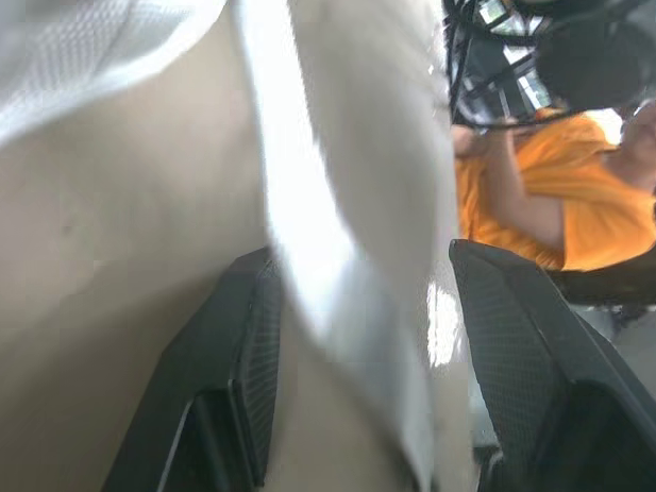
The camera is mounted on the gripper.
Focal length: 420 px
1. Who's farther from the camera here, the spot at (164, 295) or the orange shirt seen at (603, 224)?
The orange shirt seen at (603, 224) is the farther one.
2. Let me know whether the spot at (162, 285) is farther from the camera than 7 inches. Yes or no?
No.
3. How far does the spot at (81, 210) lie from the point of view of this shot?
That's 7.6 centimeters.
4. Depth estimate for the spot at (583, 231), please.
Approximately 89.1 centimeters.
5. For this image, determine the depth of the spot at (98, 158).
Roughly 8.0 centimeters from the viewpoint.
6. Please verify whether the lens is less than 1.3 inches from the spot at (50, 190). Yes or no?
No.
